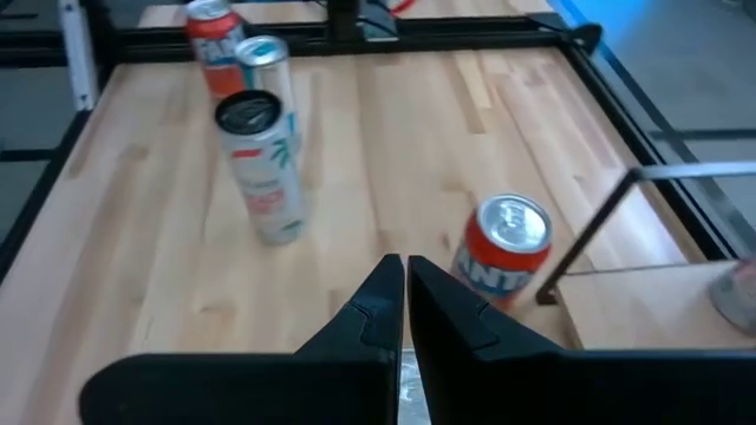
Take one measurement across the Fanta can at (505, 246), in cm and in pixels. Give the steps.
Physical span ~ 6.1 cm
Endpoints: (468, 221), (538, 270)
Span in the image = sqrt((538 - 468)**2 + (270 - 221)**2) = 85 px
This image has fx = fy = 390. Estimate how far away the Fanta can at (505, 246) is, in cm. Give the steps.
Distance = focal length * physical span / span in the image = 390 * 6.1 / 85 = 28.0 cm
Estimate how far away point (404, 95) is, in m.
0.568
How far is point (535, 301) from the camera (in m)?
0.375
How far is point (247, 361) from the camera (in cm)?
3.4
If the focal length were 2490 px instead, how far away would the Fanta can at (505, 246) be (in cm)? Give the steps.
Distance = focal length * physical span / span in the image = 2490 * 6.1 / 85 = 178.7 cm
